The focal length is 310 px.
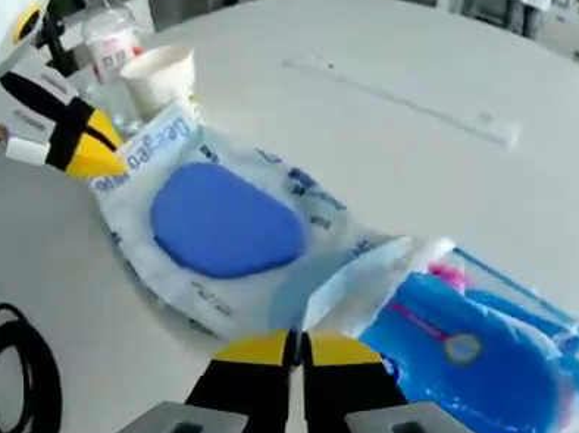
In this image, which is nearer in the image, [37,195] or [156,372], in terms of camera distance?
[156,372]

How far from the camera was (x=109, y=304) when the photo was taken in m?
0.17

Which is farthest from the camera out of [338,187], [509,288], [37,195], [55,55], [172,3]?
[172,3]

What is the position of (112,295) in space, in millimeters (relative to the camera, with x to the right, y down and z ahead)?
(-114, 53, 174)

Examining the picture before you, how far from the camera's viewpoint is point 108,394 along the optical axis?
0.13 meters

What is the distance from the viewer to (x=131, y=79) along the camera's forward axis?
0.21 meters

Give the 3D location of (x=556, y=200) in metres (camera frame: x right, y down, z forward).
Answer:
(0.230, -0.009, 0.195)

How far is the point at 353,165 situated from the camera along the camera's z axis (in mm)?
238

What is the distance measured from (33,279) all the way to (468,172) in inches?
14.28

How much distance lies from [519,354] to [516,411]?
32mm

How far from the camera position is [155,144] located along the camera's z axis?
22.4 cm

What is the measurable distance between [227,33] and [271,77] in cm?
26.3

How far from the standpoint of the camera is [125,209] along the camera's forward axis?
20.4 cm

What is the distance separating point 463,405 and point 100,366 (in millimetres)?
194

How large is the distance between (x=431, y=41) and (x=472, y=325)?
51.1 centimetres

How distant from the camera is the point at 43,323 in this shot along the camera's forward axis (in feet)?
0.52

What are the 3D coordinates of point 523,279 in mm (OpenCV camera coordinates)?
(152, 44, 158)

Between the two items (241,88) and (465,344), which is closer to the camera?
(465,344)

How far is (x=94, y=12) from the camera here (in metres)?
0.20

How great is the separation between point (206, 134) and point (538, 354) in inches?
10.50

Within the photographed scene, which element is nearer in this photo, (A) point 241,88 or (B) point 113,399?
(B) point 113,399

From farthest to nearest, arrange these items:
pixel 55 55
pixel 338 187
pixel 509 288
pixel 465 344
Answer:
pixel 55 55, pixel 338 187, pixel 509 288, pixel 465 344

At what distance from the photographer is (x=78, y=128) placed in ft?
0.59
